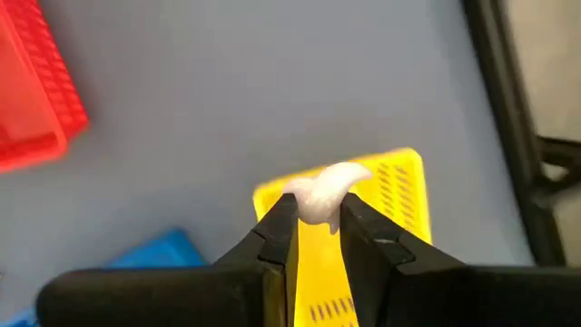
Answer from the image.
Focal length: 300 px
(1) Tell me how far into the scene the small white ghost located at (x=320, y=194) sits, measured from the camera.
Solution: 0.099m.
(2) Tell me how far into the scene the spot at (x=295, y=79) sits, measured from the camera.
Solution: 0.229m.
(3) Tell me how far into the scene the spot at (x=386, y=297) sits, measured from the camera.
Solution: 0.066m.
(4) Tell me how far into the scene the spot at (x=345, y=245) sits, measured from the camera.
Solution: 0.095m.
